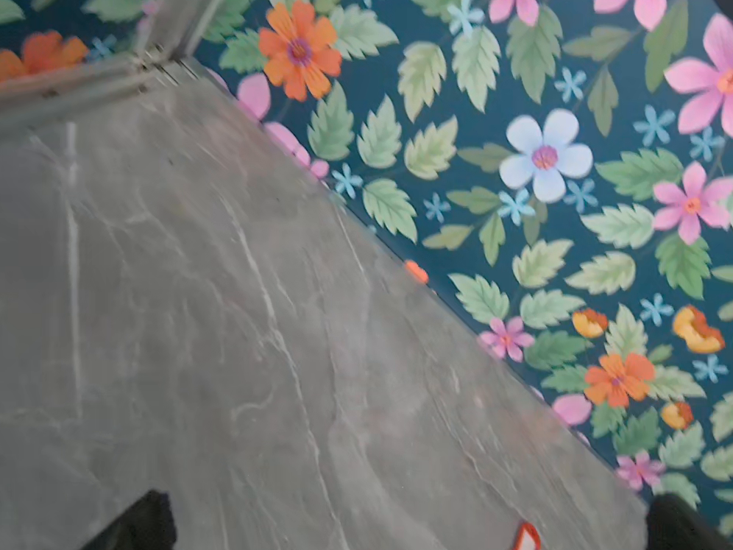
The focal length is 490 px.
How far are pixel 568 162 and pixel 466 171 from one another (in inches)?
4.06

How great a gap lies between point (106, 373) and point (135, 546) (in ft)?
0.777

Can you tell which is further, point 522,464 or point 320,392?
point 522,464

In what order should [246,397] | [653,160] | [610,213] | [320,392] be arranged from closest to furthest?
[246,397]
[320,392]
[653,160]
[610,213]

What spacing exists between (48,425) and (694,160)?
20.50 inches

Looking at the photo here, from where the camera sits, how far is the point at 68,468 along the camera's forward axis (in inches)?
10.11

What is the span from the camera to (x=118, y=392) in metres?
0.290

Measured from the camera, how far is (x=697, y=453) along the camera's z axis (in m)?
0.579

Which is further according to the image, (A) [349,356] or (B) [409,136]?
(B) [409,136]

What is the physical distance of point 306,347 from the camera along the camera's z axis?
1.278 ft

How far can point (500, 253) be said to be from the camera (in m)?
0.535

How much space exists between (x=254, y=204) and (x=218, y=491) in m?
0.227

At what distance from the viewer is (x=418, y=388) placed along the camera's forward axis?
0.442m

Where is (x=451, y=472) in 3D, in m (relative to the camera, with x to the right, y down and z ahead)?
(0.072, 0.151, 0.413)

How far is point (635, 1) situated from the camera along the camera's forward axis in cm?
38.8

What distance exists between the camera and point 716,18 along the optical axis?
374 millimetres

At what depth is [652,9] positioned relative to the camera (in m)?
0.386

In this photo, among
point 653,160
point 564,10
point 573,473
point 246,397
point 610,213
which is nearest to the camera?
point 246,397

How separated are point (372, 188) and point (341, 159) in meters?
0.045

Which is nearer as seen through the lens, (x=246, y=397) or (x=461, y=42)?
(x=246, y=397)

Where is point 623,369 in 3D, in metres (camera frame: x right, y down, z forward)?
(0.302, 0.103, 0.557)

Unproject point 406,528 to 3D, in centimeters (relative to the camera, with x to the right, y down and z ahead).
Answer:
(3.0, 16.5, 35.6)
